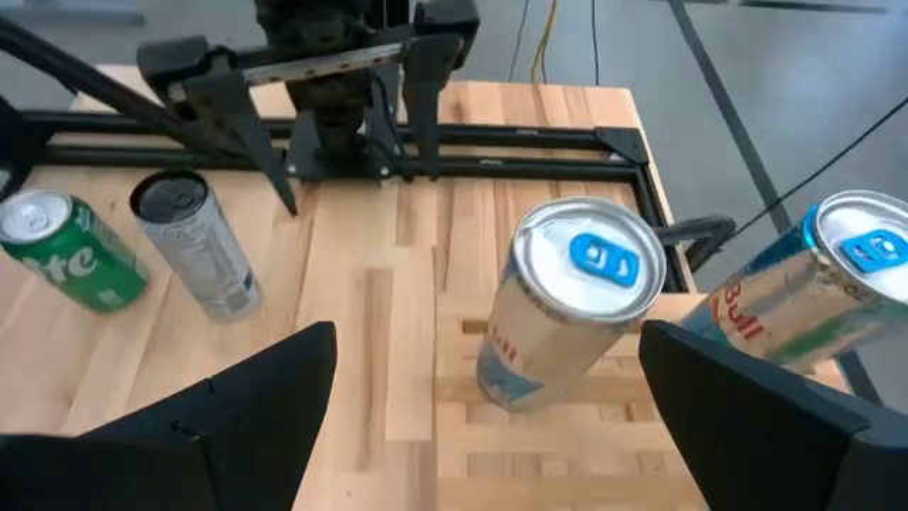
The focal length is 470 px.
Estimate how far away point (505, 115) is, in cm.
63.1
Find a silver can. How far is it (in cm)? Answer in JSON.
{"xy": [175, 206], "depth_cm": 33.8}
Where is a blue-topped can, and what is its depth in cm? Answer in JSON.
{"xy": [815, 298], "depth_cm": 17.8}
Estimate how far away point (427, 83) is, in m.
0.264
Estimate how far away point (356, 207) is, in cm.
53.7
